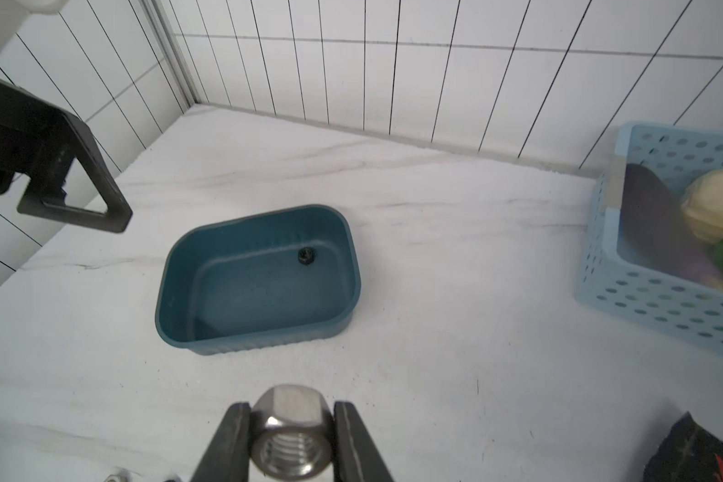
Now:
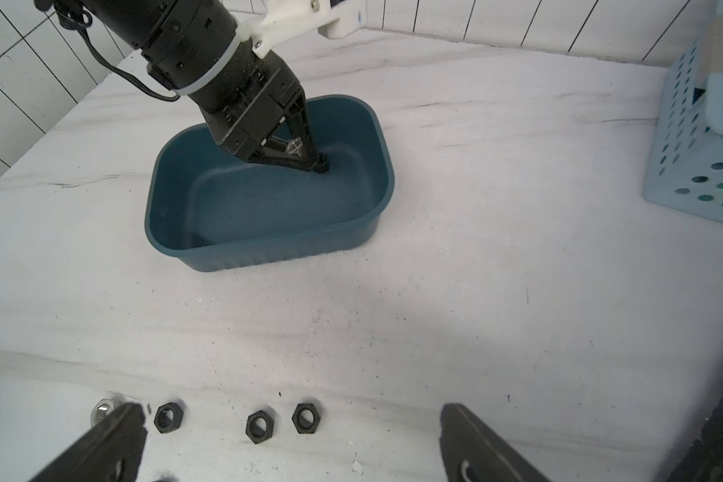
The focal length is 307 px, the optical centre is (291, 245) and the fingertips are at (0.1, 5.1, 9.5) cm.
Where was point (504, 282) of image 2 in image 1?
[458, 373]
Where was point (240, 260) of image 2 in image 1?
[234, 348]
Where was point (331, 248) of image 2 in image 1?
[312, 337]
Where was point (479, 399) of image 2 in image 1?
out of view
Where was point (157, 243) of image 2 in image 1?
[165, 335]
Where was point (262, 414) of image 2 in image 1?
out of view
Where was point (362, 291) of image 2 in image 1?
[338, 378]
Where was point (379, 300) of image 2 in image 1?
[353, 386]
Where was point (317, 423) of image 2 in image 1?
out of view
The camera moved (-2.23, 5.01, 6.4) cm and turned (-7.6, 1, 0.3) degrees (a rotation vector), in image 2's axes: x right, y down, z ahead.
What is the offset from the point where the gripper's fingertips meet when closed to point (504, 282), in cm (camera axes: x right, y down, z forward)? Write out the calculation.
Same point in image 1: (458, 373)
Lens distortion: small
Corrected for the turn = (458, 373) rotated by (7.6, -1, -0.3) degrees = (445, 326)
Disparity in x = 445 - 504 = -59 px
Pixels from centre = 445 - 291 = 154 px
Depth = (focal length * move right - pixels from centre * move ahead) / disparity = (307 * (-2.23) - 154 * 6.4) / (-59) = (-684.61 - 985.6) / (-59) = -1670.21 / (-59) = 28.3 cm
Right of the camera ≈ 19.7 cm
Down from the camera ≈ 3.2 cm
From the fingertips = (right, down, depth) - fingertips = (19.7, 3.2, 28.3) - (0.1, 5.1, 9.5) = (19.6, -1.9, 18.8) cm
If I closed now, would that point be between the fingertips? no
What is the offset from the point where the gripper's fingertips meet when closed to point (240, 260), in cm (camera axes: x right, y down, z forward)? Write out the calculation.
Same point in image 1: (234, 348)
Lens distortion: small, but non-square pixels can throw off triangulation
Depth by eye ≈ 31.7 cm
Right of the camera = (x - centre x) * depth / focal length = (240 - 291) * 31.7 / 307 = -5.3 cm
Down from the camera = (y - centre y) * depth / focal length = (260 - 245) * 31.7 / 307 = 1.5 cm
From the fingertips = (right, down, depth) - fingertips = (-5.3, 1.5, 31.7) - (0.1, 5.1, 9.5) = (-5.4, -3.6, 22.2) cm
If I closed now, would that point be between the fingertips? no
